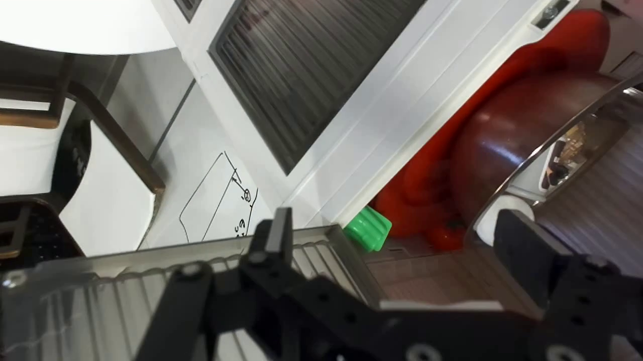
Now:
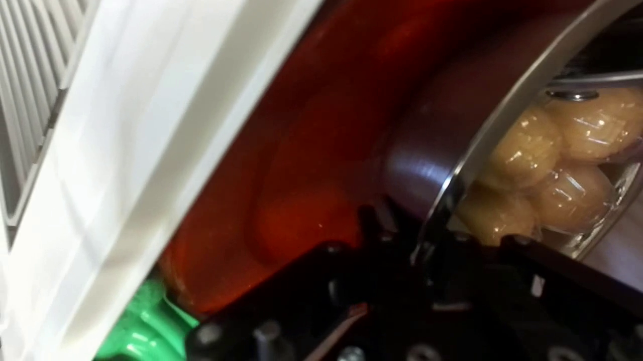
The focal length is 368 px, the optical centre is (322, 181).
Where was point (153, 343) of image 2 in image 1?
[364, 224]
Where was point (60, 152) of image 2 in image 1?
[346, 118]
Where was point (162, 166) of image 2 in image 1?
[428, 118]
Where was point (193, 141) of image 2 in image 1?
[443, 108]
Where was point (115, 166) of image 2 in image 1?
[397, 121]
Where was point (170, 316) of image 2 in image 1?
[369, 212]
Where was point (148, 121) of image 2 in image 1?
[422, 101]
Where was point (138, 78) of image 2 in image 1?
[415, 85]
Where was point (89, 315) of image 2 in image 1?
[364, 191]
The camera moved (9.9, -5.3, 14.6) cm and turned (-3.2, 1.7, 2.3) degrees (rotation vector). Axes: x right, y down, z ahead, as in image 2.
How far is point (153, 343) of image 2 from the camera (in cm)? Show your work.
Same point in image 1: (364, 224)
Lens distortion: small
Without the rotation = (364, 224) rotated by (3.2, -1.7, -2.3) degrees = (354, 202)
Parallax in x = 354 - 153 = 201 px
Pixels from centre = 354 - 322 = 32 px
Depth = (focal length × move right - pixels from centre × move ahead) / parallax = (368 × 9.9 - 32 × 14.6) / 201 = (3643.2 - 467.2) / 201 = 3176 / 201 = 15.8 cm
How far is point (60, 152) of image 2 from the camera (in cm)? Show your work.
Same point in image 1: (346, 118)
Lens distortion: small
Without the rotation = (346, 118) rotated by (3.2, -1.7, -2.3) degrees = (332, 96)
Parallax in x = 332 - 60 = 272 px
Pixels from centre = 332 - 322 = 10 px
Depth = (focal length × move right - pixels from centre × move ahead) / parallax = (368 × 9.9 - 10 × 14.6) / 272 = (3643.2 - 146) / 272 = 3497.2 / 272 = 12.9 cm
